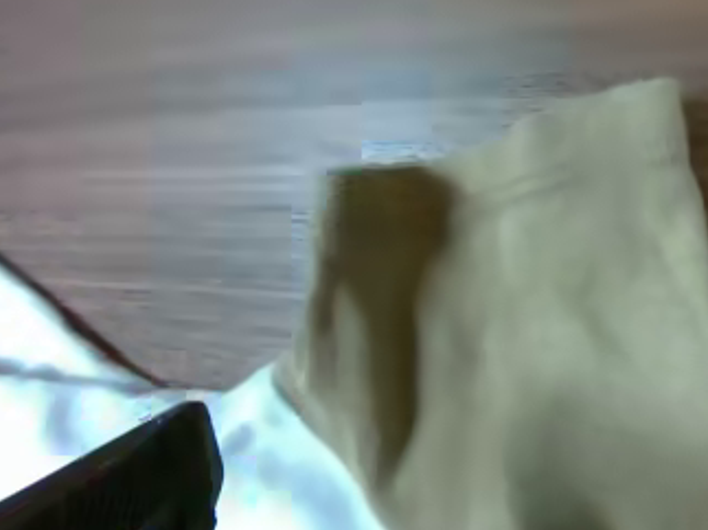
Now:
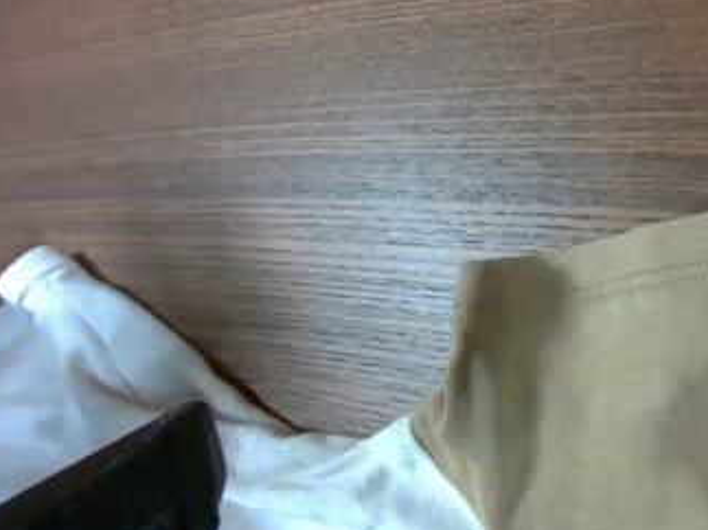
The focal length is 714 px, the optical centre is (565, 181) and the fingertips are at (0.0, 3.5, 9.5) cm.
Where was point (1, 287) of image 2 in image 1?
out of view
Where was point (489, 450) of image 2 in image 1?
[362, 399]
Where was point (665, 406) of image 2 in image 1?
[566, 336]
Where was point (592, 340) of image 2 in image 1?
[483, 261]
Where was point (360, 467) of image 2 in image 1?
[220, 425]
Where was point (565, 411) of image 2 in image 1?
[453, 349]
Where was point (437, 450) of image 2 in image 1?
[302, 401]
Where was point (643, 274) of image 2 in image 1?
[536, 177]
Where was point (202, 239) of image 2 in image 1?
[56, 174]
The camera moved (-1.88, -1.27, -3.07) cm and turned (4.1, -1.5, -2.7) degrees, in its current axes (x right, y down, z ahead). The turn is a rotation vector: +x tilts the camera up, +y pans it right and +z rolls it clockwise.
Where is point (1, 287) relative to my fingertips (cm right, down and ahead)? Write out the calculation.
Match in image 1: out of view, so can't triangulate
Depth by eye ≈ 24.4 cm
Right of the camera ≈ -19.6 cm
Down from the camera ≈ 3.7 cm
Offset = (right, down, depth) - fingertips = (-19.6, 3.7, 24.4) - (0.0, 3.5, 9.5) = (-19.6, 0.2, 14.9) cm
Between the fingers? no
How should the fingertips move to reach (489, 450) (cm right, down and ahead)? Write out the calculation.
Match in image 1: (362, 399)
Lens distortion: small
With the camera's turn undone = (362, 399) rotated by (-4.1, 1.5, 2.7) degrees = (366, 445)
Parallax in x = 366 - 489 = -123 px
Pixels from centre = 366 - 565 = -199 px
Depth = (focal length × move right - pixels from centre × move ahead) / parallax = (714 × (-1.88) - (-199) × (-3.07)) / (-123) = (-1342.32 - 610.93) / (-123) = -1953.25 / (-123) = 15.9 cm
Right of the camera = (x - centre x) × depth / focal length = (489 - 565) × 15.9 / 714 = -1.7 cm
Down from the camera = (y - centre y) × depth / focal length = (450 - 181) × 15.9 / 714 = 6.0 cm
Offset = (right, down, depth) - fingertips = (-1.7, 6.0, 15.9) - (0.0, 3.5, 9.5) = (-1.7, 2.5, 6.4) cm
Between the fingers? no
